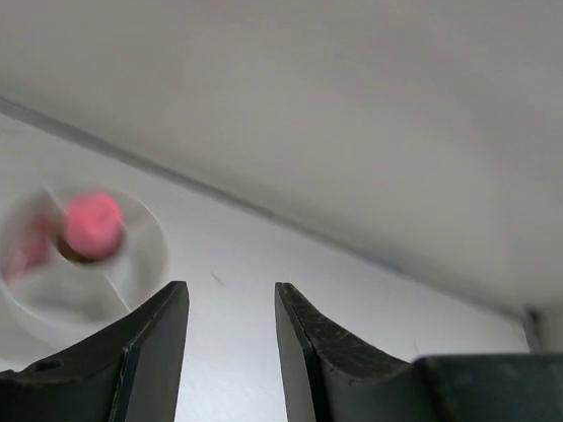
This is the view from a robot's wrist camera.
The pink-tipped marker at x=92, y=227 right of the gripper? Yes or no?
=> No.
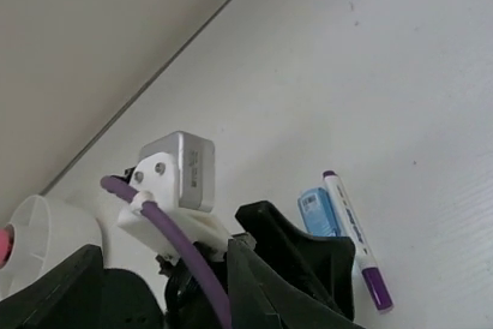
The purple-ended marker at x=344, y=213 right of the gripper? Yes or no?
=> Yes.
